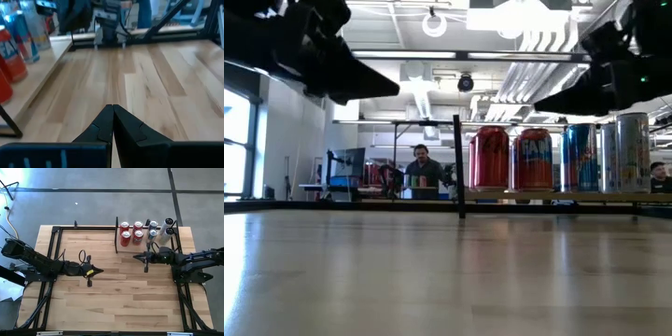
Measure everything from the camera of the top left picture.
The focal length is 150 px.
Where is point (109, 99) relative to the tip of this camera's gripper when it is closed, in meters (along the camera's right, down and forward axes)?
(-0.008, 0.015, 0.244)

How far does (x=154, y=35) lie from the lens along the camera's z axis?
1.995 ft

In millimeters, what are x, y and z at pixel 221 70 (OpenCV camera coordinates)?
(285, -34, 416)

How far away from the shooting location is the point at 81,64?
50.3 cm

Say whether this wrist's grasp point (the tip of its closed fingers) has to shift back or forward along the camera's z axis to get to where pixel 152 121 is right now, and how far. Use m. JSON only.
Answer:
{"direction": "forward", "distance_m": 0.186}

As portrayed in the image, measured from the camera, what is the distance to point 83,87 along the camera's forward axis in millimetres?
396

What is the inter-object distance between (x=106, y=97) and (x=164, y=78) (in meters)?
0.163

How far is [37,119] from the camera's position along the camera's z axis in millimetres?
313

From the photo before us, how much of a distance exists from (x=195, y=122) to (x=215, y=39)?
41.6 cm

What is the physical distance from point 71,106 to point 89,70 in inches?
6.33

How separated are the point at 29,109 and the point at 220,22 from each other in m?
0.638

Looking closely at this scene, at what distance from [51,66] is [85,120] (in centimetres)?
20.2

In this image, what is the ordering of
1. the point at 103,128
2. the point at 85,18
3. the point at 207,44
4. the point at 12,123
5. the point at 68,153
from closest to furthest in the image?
the point at 68,153 → the point at 103,128 → the point at 12,123 → the point at 85,18 → the point at 207,44

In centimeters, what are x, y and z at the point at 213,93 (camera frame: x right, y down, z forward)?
(22.0, 2.1, 34.6)

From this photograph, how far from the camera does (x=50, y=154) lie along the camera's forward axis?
34 mm

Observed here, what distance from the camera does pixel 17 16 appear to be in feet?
1.209

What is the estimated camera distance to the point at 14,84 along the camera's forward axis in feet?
1.144

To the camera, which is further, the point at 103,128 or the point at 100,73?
the point at 100,73

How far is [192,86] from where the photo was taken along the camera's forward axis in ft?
1.218

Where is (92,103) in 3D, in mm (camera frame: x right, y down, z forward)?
(-45, 46, 345)

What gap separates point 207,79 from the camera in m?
0.389

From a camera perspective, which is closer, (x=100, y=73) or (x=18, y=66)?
(x=18, y=66)

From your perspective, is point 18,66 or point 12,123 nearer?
point 12,123

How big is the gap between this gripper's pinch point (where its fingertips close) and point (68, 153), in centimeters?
7.6

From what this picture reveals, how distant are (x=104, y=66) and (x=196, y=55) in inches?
11.37

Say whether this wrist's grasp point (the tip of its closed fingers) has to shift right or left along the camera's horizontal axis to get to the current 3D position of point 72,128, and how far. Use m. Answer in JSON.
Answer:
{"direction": "left", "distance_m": 0.079}

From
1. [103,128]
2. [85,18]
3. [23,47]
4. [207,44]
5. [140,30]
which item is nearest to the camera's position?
[103,128]
